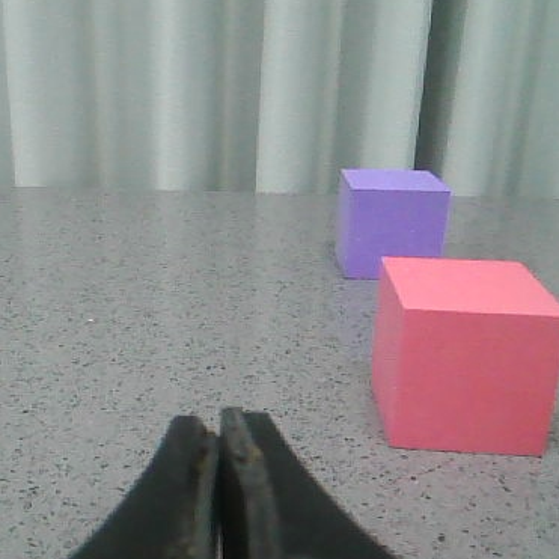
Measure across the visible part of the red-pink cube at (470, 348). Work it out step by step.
True span ≈ 8.0 cm
Edges: (464, 451), (476, 260)
Span in pixels = √((476 - 464)² + (451 - 260)²) = 191 px
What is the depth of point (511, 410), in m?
0.28
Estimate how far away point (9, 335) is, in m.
0.38
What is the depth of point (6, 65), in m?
0.67
